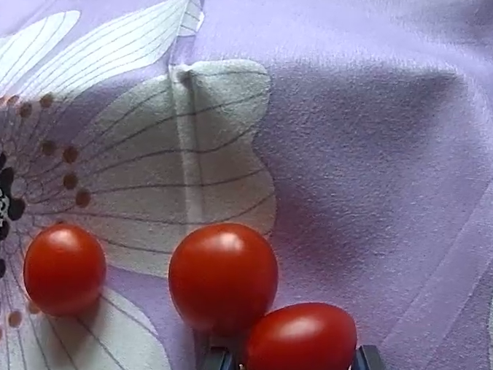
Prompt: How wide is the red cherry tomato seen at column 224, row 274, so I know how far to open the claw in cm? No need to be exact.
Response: 3 centimetres

